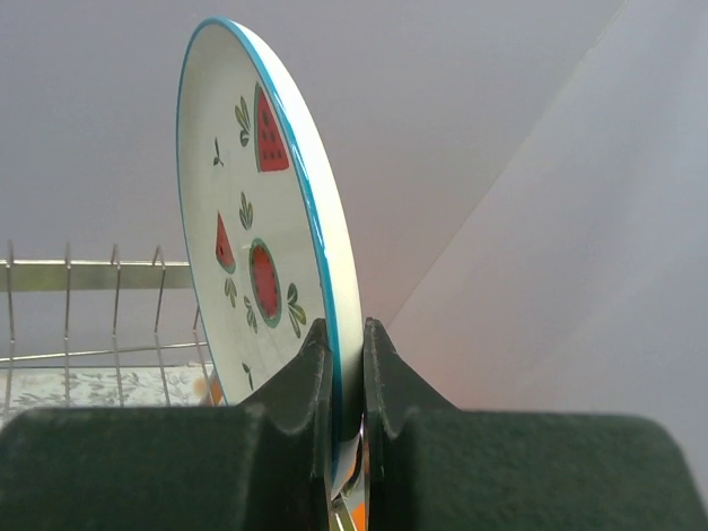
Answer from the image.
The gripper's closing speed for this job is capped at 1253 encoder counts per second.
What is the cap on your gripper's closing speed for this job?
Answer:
1253 encoder counts per second
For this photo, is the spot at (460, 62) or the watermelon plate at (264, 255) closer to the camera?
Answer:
watermelon plate at (264, 255)
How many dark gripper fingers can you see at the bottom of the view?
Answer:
Two
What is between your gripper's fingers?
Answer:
A plate with fruit designs
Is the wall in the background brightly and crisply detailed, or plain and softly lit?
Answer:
The wall is plain and softly lit, with little detail.
